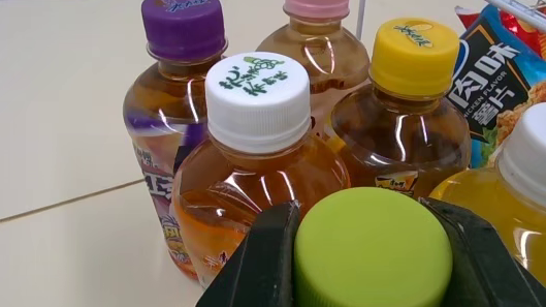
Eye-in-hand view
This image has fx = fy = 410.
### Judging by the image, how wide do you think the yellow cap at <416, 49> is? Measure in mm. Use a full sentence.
The yellow cap at <416, 49> is roughly 27 mm across.

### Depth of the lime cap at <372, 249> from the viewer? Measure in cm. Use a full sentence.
The lime cap at <372, 249> lies at roughly 7.8 cm from the camera.

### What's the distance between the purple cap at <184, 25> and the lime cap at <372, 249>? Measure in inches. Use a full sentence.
The vector from the purple cap at <184, 25> to the lime cap at <372, 249> has a length of 4.3 in.

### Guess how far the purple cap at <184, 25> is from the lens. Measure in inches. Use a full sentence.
The distance from the camera to the purple cap at <184, 25> is 5.6 in.

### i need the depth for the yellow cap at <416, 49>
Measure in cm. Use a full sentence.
The camera is separated from the yellow cap at <416, 49> by 13.2 cm.

